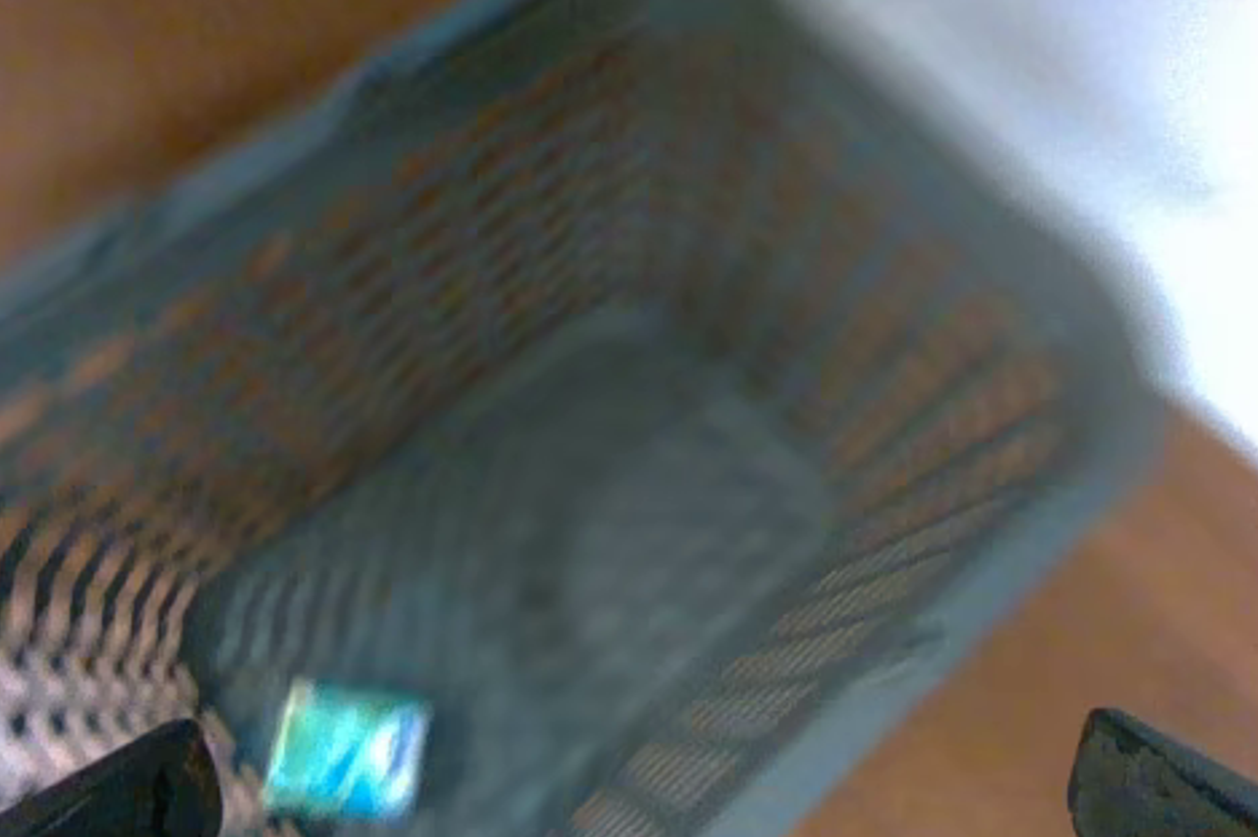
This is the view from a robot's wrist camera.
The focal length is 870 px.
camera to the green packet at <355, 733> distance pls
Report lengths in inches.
17.8 inches
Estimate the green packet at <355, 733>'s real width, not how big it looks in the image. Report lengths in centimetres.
7.6 centimetres
